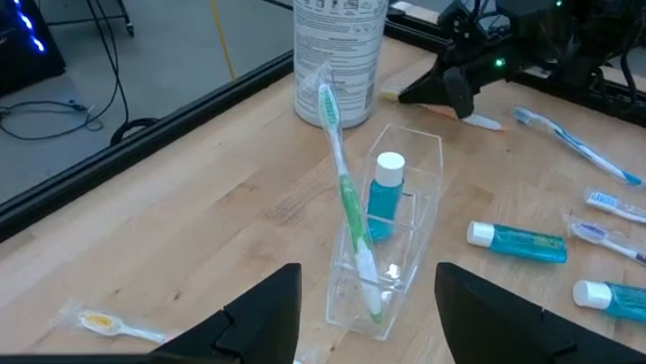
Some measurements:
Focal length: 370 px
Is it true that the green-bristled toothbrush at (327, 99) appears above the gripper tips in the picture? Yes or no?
Yes
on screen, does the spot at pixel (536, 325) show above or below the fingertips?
Below
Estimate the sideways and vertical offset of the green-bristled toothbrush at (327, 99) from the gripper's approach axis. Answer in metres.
0.014 metres left and 0.040 metres up
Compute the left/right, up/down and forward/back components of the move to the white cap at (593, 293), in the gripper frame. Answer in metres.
0.218 metres right, 0.123 metres down and 0.182 metres forward
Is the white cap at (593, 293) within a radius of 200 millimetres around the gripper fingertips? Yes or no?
No
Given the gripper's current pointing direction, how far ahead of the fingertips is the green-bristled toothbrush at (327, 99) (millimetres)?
170 millimetres
